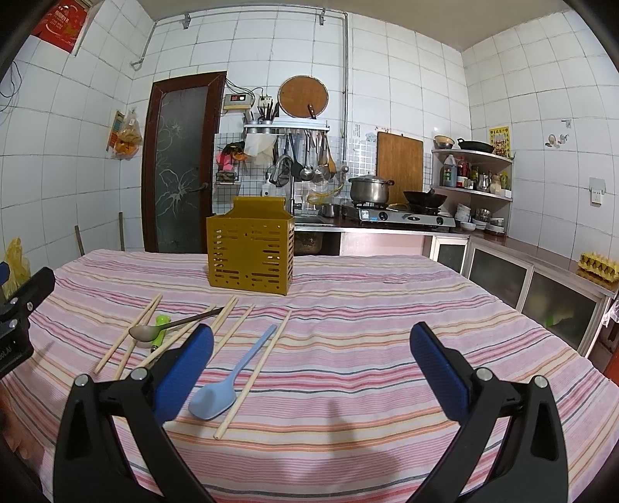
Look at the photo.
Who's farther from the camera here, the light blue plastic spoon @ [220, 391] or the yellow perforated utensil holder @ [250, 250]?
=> The yellow perforated utensil holder
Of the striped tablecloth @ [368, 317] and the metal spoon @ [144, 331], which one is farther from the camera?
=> The striped tablecloth
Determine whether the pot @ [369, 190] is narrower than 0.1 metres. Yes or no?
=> No
